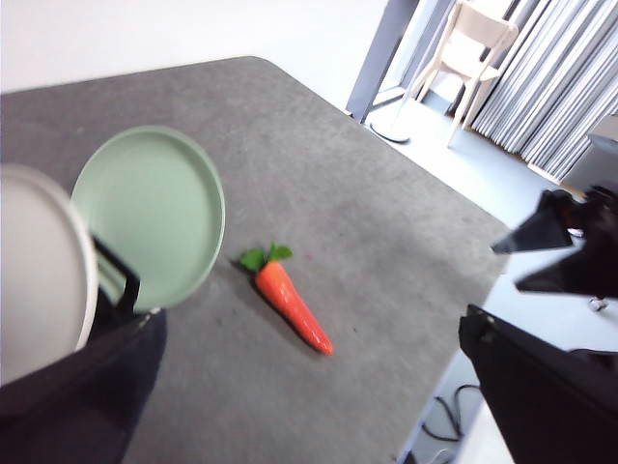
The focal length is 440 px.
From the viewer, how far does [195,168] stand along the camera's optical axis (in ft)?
1.667

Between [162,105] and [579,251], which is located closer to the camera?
[579,251]

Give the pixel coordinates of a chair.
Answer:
[468, 49]

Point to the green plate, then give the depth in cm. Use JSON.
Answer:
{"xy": [151, 217], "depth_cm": 51.9}

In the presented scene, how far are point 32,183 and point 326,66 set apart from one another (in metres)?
1.200

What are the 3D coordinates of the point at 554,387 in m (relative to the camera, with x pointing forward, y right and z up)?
(0.091, 0.049, -0.032)

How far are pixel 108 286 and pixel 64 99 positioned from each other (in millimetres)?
398

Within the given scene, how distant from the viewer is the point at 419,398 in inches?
21.40

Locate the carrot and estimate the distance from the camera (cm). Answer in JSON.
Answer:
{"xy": [293, 306], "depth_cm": 54.9}

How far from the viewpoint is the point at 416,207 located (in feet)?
2.804

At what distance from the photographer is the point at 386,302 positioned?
25.38 inches

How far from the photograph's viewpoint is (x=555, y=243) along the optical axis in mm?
391

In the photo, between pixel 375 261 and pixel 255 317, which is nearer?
pixel 255 317

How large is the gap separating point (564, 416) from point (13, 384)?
11.0 cm

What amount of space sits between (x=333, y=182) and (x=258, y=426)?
1.582ft

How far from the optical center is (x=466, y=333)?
0.434ft

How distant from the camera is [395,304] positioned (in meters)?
0.646

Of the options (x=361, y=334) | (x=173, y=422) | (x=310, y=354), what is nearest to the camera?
(x=173, y=422)

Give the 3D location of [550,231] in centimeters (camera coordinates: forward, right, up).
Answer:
(39.3, 20.9, 0.1)

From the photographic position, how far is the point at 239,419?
451mm
